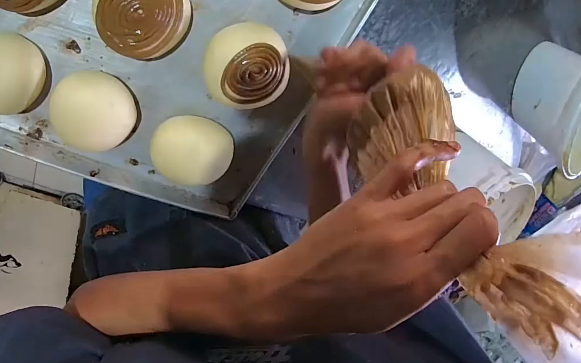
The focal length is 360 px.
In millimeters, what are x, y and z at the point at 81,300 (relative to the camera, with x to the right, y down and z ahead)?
(-186, 112, 269)

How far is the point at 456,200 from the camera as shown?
0.16 metres

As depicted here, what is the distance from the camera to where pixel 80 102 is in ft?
1.03

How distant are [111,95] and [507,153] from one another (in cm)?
73.7

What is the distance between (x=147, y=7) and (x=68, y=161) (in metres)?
0.22

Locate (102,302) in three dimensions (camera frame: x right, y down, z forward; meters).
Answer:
(-0.156, 0.107, 0.260)

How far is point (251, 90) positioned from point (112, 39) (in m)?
0.15

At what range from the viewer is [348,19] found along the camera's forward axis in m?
0.39

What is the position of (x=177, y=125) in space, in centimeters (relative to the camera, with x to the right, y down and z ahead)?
(-12.0, -5.9, 36.0)

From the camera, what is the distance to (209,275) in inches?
8.84

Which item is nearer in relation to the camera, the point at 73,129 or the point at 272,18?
the point at 73,129

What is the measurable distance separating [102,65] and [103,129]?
72mm

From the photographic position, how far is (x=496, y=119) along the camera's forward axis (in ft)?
1.95

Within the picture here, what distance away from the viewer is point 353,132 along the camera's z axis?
0.23 metres

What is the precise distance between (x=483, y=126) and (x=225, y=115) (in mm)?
477

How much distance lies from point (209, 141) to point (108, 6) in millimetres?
181

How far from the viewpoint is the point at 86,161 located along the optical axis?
390 millimetres

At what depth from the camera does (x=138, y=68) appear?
13.88 inches

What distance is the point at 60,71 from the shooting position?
0.32 m
